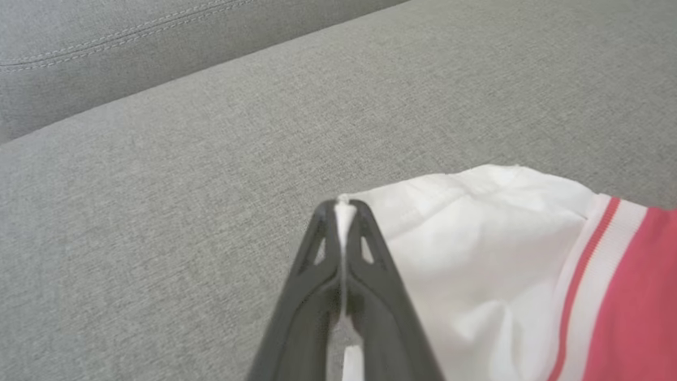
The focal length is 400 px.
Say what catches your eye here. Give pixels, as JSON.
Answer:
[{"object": "white sleeve", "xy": [486, 225]}]

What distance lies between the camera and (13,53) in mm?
319

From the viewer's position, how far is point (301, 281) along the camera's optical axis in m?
0.079

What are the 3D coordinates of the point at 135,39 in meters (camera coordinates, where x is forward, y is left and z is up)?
(0.341, 0.177, 0.132)

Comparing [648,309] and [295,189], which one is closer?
[648,309]

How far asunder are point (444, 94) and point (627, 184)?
0.102 meters

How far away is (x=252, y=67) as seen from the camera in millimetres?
269

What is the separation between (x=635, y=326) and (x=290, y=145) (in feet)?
0.540

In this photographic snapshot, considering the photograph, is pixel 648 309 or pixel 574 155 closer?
pixel 648 309

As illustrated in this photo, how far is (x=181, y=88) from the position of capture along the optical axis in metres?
0.261

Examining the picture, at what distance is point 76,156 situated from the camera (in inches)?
8.51

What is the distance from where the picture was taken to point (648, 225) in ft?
0.508

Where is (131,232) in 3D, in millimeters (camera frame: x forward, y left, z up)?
(180, 94, -19)

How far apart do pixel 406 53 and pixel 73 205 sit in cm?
20.9

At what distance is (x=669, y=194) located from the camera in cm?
18.3

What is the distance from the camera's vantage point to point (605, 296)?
145 mm

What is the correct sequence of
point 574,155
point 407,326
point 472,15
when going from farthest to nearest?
point 472,15 → point 574,155 → point 407,326

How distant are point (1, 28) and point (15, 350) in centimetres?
31.2
